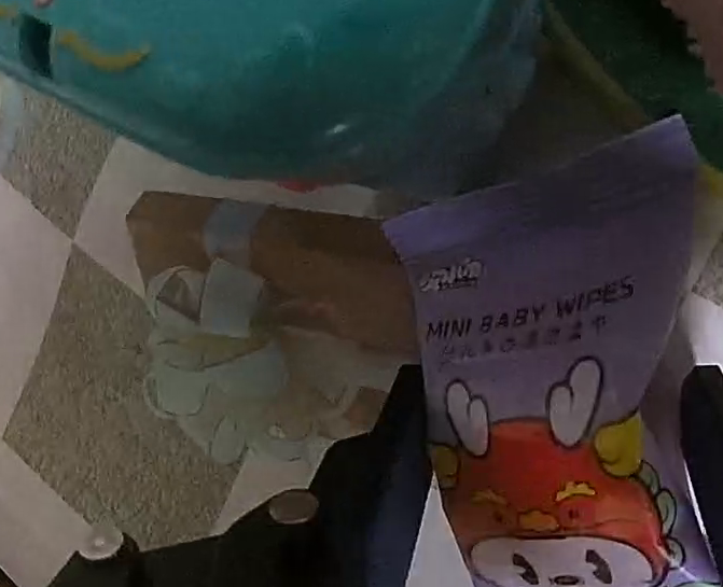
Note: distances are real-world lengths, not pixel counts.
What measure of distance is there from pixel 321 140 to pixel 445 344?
5.7cm

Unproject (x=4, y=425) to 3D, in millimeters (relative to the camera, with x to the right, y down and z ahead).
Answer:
(-105, 40, 169)

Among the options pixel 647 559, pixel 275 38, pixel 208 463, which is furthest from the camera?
pixel 208 463

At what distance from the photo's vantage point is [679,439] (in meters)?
0.10

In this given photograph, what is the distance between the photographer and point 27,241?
0.542 ft

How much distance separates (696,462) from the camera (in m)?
0.09

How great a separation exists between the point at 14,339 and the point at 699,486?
0.17 m

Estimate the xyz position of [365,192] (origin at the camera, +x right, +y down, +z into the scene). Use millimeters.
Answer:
(1, -21, 136)

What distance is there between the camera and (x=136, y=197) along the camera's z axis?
0.503 feet

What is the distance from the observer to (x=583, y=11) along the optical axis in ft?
0.30

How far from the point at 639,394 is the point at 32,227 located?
15.5 centimetres

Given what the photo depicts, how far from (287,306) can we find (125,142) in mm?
59

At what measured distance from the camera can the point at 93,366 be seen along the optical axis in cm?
15.8

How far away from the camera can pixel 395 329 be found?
0.13m

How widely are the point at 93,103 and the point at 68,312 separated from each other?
11.4 cm

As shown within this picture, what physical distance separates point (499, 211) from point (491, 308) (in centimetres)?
1.5

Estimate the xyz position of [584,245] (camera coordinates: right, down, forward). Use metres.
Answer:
(0.031, -0.007, 0.089)

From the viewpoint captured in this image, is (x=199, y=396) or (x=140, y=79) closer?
(x=140, y=79)

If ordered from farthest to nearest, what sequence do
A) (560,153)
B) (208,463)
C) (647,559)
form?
1. (208,463)
2. (560,153)
3. (647,559)

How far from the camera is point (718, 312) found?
0.12 m

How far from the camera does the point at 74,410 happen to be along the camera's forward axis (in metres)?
0.16

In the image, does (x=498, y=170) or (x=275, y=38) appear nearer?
(x=275, y=38)

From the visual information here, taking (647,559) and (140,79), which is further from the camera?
(647,559)
